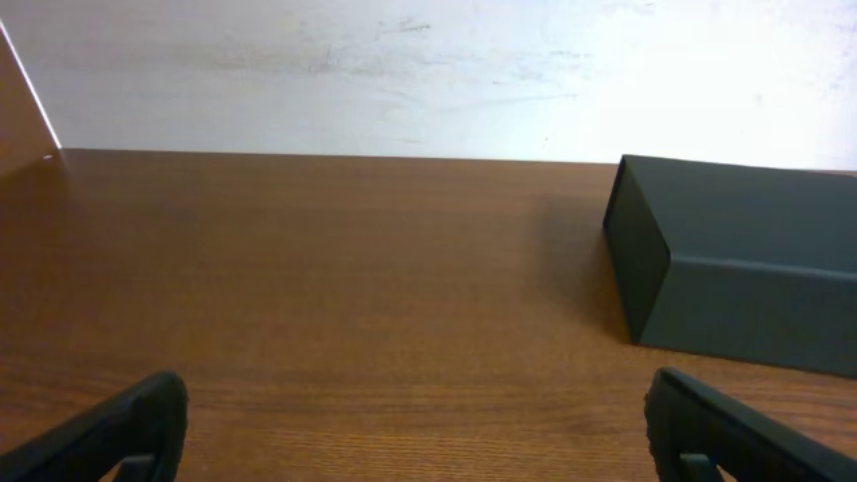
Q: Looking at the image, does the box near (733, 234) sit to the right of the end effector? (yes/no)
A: yes
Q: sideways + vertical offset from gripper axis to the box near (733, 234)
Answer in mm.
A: Move the gripper 210 millimeters right and 55 millimeters down.
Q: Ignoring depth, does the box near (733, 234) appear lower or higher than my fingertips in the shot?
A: The box near (733, 234) is higher in the shot.
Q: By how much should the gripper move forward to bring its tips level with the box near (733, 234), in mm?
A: Roughly 200 millimeters ahead of the tips.
